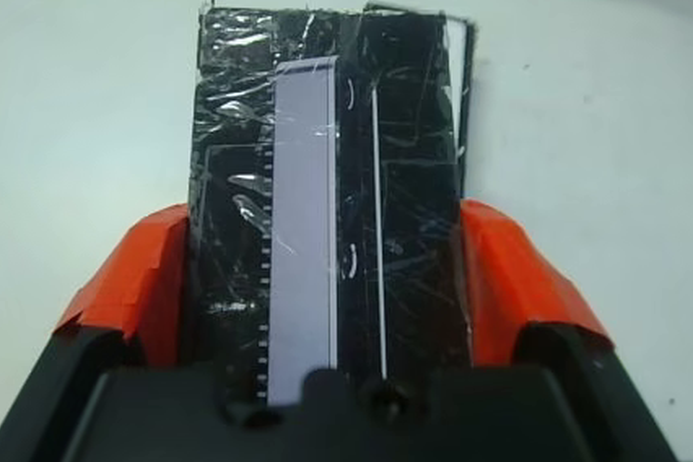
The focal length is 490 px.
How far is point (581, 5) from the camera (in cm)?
26.4
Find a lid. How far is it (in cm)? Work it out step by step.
Position in the image: (326, 178)
Opposite edges: (191, 204), (458, 205)
Size in pixels = sqrt((458 - 191)**2 + (205 - 204)**2) = 267 px
Physical size ~ 6.1 cm
Distance from the camera = focal length * physical size / size in pixels = 490 * 6.1 / 267 = 11.2 cm
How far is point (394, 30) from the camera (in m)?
0.12
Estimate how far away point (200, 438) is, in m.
0.05
